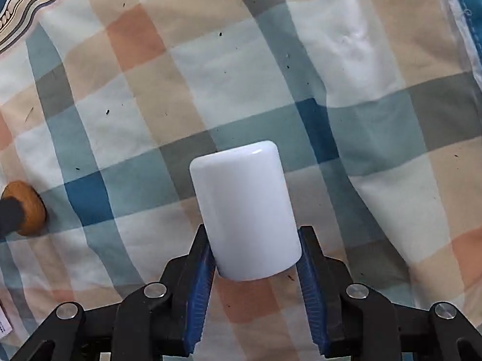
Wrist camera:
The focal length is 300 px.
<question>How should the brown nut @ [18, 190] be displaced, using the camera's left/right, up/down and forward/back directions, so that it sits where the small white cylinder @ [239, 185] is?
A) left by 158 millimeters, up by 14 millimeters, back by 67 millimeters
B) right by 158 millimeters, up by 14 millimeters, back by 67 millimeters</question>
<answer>B) right by 158 millimeters, up by 14 millimeters, back by 67 millimeters</answer>
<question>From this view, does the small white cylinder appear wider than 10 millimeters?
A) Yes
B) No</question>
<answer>A) Yes</answer>
